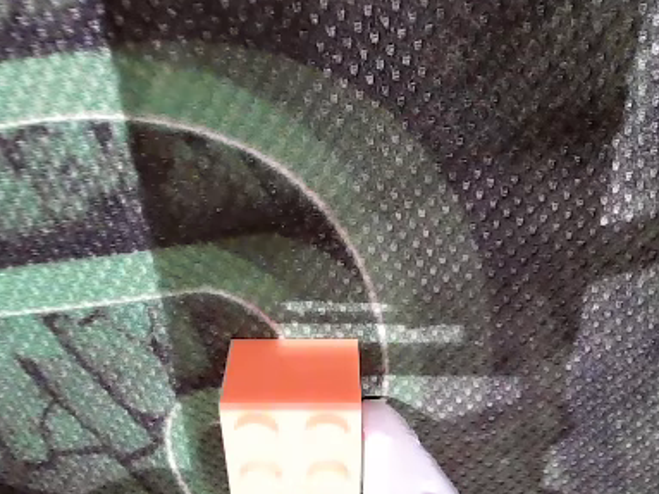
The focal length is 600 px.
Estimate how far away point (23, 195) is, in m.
0.080
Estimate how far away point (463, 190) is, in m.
0.073
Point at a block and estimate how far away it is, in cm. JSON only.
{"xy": [289, 400], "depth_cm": 8.1}
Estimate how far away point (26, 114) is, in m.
0.074
